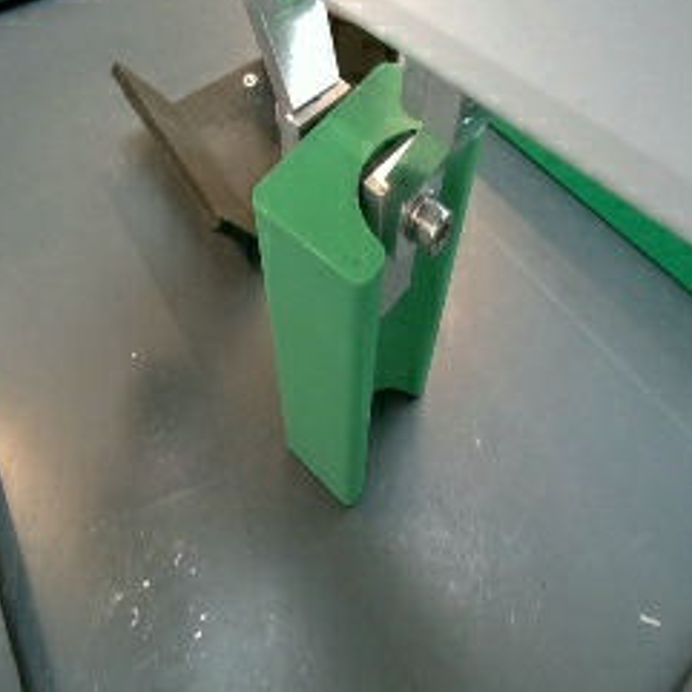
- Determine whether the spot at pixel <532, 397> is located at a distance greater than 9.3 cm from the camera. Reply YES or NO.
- YES
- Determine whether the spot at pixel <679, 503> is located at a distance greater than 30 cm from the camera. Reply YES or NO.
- NO
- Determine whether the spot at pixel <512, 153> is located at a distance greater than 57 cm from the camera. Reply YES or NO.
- NO
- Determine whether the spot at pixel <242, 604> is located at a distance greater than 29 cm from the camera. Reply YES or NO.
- NO
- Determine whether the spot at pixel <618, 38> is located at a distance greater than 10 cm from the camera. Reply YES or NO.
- NO
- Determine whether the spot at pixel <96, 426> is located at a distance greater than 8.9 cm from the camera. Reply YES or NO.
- YES
